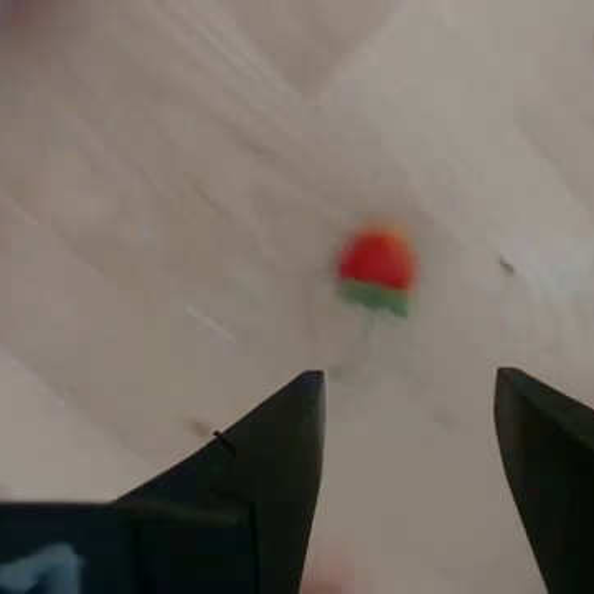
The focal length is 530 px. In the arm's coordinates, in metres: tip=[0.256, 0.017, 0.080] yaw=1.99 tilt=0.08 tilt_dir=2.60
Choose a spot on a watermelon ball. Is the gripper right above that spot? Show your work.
Watermelon ball: at (378, 263)
Spot straight below the gripper: (370, 278)
Gap right in the image ≈ 0.002 m
Gap up in the image ≈ 0.005 m
Image right, in the arm's axes = (cos(yaw), sin(yaw)) = (cos(1.99), sin(1.99)) = (-0.407, 0.913)
Image up, in the arm's axes = (-sin(yaw), cos(yaw)) = (-0.913, -0.407)
Move = gap right * image right + gap up * image up = 0.002 * (-0.407, 0.913) + 0.005 * (-0.913, -0.407) = (-0.005, 0.000) m
New position = tip + move = (0.256, 0.017) + (-0.005, 0.000) = (0.251, 0.017) m
Distance to move = sqrt((-0.005)^2 + 0.000^2) = 0.005 m
Lined up (within 0.02 m)? 0.005 < 0.02, so yes
